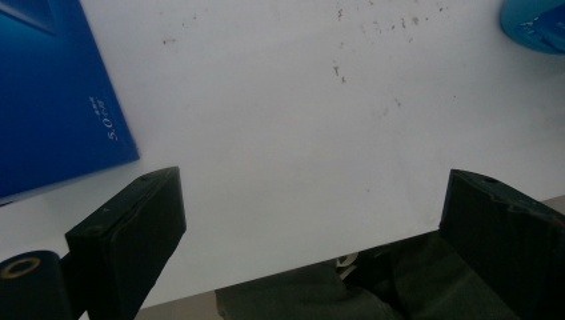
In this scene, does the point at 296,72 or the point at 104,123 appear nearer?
the point at 104,123

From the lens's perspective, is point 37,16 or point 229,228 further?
point 229,228

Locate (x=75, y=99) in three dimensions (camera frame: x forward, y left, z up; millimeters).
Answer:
(189, 137, 40)

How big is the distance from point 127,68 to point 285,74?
13.2 cm

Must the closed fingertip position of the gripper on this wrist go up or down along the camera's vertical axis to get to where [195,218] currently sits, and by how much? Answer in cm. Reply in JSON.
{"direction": "down", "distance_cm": 4.4}

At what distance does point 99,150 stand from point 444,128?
0.275 metres

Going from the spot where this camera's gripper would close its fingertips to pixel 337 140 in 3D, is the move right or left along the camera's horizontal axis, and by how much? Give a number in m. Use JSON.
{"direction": "right", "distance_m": 0.038}

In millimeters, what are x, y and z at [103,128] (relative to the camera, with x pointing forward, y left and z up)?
(209, 131, 23)

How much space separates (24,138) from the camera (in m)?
0.147

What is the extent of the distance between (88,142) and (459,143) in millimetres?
292

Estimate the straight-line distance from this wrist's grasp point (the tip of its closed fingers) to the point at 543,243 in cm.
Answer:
7.0

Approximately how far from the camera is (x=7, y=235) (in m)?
0.260

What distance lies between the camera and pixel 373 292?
476 mm

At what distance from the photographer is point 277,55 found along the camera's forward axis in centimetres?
24.1

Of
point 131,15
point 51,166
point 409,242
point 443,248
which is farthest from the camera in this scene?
point 409,242

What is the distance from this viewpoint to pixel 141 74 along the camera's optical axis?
0.790 feet

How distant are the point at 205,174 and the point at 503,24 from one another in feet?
0.910

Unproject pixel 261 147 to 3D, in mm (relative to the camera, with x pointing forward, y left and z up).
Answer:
(252, 18, 11)

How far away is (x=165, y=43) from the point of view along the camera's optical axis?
238 mm

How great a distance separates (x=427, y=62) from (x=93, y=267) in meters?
0.267

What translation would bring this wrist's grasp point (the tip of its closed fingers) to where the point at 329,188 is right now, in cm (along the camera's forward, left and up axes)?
(14.5, -3.2, -1.8)

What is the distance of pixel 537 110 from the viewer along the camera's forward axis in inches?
9.88

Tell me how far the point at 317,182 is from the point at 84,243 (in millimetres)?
211

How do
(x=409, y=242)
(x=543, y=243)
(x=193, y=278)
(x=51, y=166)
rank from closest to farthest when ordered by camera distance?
(x=543, y=243) < (x=51, y=166) < (x=193, y=278) < (x=409, y=242)

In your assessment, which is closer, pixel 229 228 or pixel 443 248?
pixel 229 228

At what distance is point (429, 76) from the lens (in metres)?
0.246

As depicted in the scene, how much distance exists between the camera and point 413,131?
0.252 m
